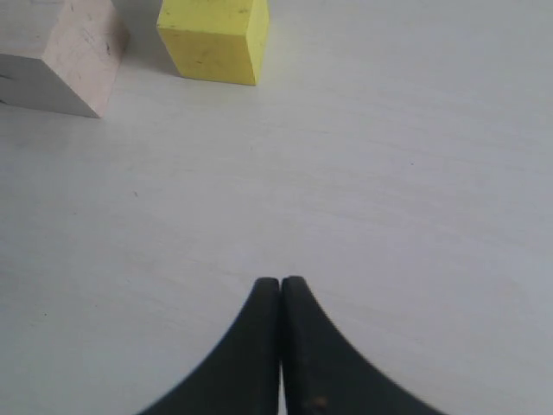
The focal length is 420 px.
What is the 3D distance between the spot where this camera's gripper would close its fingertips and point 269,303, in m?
0.023

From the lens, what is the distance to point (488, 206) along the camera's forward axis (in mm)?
288

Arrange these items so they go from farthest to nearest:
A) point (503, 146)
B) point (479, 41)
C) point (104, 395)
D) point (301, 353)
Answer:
point (479, 41)
point (503, 146)
point (104, 395)
point (301, 353)

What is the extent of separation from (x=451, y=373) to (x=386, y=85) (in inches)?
7.87

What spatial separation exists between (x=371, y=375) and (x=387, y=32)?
0.313 m

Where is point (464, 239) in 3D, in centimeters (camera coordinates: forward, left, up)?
(28.3, -12.5, -3.2)

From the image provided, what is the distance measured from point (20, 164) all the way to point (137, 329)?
0.156 meters

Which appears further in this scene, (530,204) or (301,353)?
(530,204)

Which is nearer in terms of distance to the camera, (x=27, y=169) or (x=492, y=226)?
(x=492, y=226)

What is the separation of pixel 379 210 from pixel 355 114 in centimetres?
7.5

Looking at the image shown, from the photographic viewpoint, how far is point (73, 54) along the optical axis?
0.924 feet

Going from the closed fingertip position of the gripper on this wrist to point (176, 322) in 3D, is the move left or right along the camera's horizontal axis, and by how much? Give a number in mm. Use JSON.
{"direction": "left", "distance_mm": 66}

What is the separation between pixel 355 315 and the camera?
27.3 centimetres

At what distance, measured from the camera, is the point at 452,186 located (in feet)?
0.963

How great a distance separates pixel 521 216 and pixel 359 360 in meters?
0.256

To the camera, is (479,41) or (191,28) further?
(479,41)

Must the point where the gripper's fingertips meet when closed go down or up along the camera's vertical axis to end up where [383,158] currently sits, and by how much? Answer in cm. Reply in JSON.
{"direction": "up", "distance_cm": 5.7}

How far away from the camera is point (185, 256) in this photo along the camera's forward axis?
0.292 m

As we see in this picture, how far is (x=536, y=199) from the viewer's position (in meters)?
0.287

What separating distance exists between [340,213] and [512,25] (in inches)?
7.87

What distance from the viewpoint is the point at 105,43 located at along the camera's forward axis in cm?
31.4

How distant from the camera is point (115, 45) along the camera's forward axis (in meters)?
0.328

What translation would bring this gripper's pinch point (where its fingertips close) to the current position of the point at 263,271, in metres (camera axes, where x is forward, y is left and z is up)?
(0.165, 0.009, -0.020)

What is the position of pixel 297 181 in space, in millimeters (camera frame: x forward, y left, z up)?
(303, -16, 7)

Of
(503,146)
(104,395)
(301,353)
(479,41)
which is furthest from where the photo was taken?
(479,41)

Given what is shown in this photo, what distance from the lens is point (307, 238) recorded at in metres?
0.290

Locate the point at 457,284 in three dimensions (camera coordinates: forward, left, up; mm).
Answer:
(274, -117, -59)
